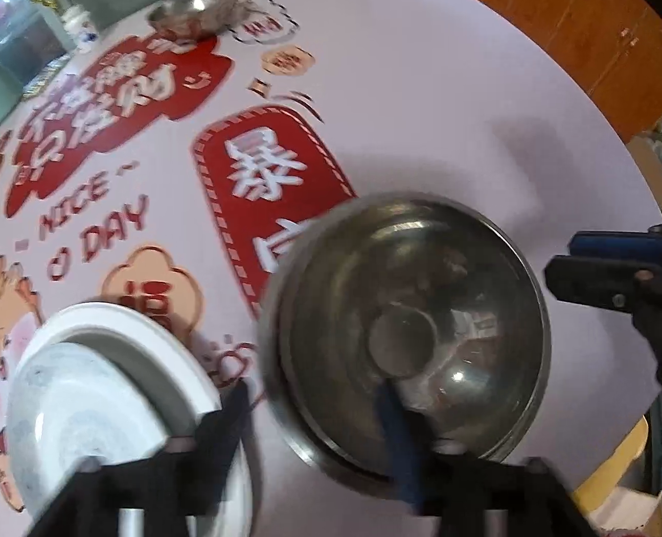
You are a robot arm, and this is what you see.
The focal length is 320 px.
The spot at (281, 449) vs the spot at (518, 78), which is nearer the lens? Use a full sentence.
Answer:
Comparing how far the spot at (281, 449) and the spot at (518, 78) are from the camera, the nearer is the spot at (281, 449).
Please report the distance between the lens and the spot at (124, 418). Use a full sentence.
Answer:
Relative to the camera, the spot at (124, 418) sits at a depth of 14.9 cm.
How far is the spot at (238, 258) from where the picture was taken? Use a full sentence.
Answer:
The estimated depth of the spot at (238, 258) from the camera is 20.1 cm.
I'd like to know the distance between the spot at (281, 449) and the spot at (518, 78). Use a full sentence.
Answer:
The Euclidean distance from the spot at (281, 449) to the spot at (518, 78) measures 45.6 cm.
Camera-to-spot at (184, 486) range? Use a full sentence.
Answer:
Looking through the camera, the spot at (184, 486) is about 5.7 cm away.
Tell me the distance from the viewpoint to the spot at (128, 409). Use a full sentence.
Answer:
The distance between the lens and the spot at (128, 409) is 15.0 cm.
